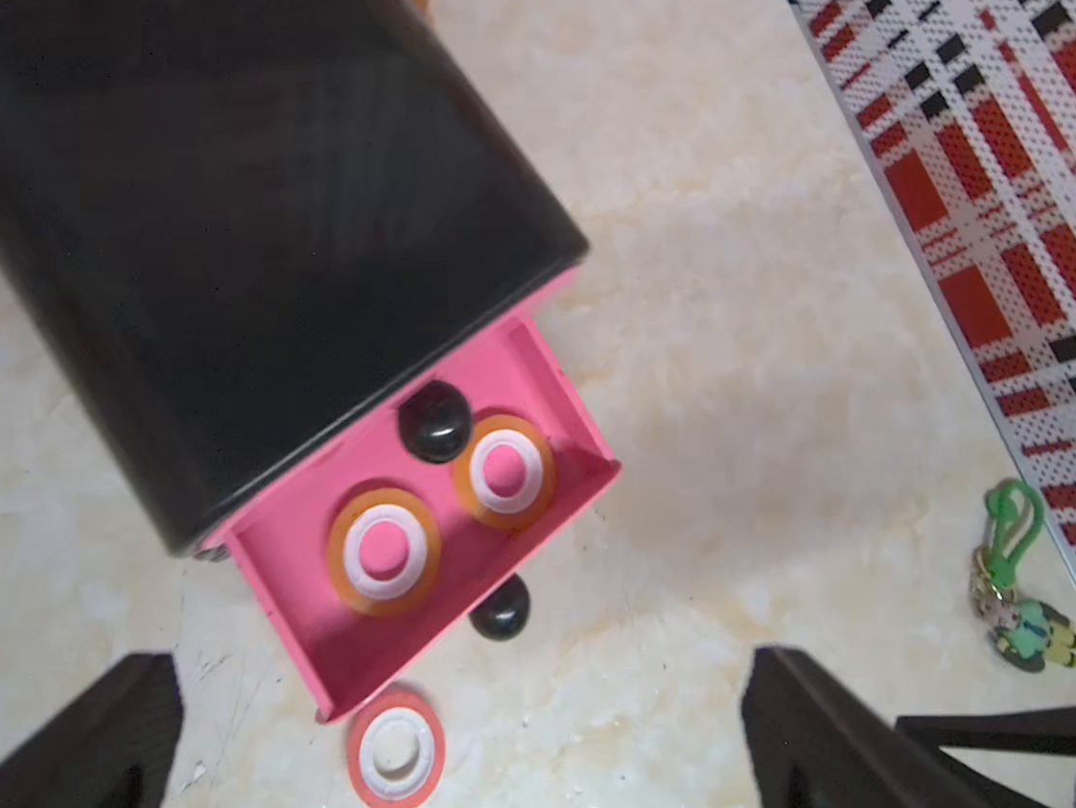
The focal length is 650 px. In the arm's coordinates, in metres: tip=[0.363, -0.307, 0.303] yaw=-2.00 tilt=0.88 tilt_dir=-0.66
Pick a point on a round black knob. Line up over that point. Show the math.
Round black knob: pixel (438, 415)
Where the gripper would land: (323, 623)
Error right in the image ≈ 0.029 m
Error up in the image ≈ 0.071 m
Image right, in the arm's axes = (cos(yaw), sin(yaw)) = (cos(-2.00), sin(-2.00)) = (-0.416, -0.909)
Image up, in the arm's axes = (-sin(yaw), cos(yaw)) = (0.909, -0.416)
Move = error right × image right + error up × image up = 0.029 × (-0.416, -0.909) + 0.071 × (0.909, -0.416) = (0.052, -0.056) m
Target = tip + move = (0.363, -0.307) + (0.052, -0.056) = (0.415, -0.363) m
Length of the move = √(0.052² + (-0.056)²) = 0.076 m
Lined up to begin with (within 0.02 m)? 0.076 ≥ 0.02, so no
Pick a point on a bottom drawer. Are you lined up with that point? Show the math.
Bottom drawer: pixel (348, 647)
Where the gripper would land: (323, 623)
Error right in the image ≈ 0.010 m
Error up in the image ≈ -0.008 m
Image right, in the arm's axes = (cos(yaw), sin(yaw)) = (cos(-2.00), sin(-2.00)) = (-0.416, -0.909)
Image up, in the arm's axes = (-sin(yaw), cos(yaw)) = (0.909, -0.416)
Move = error right × image right + error up × image up = 0.010 × (-0.416, -0.909) + (-0.008) × (0.909, -0.416) = (-0.011, -0.006) m
Target = tip + move = (0.363, -0.307) + (-0.011, -0.006) = (0.352, -0.313) m
Length of the move = √((-0.011)² + (-0.006)²) = 0.013 m
Lined up (within 0.02 m)? 0.013 < 0.02, so yes
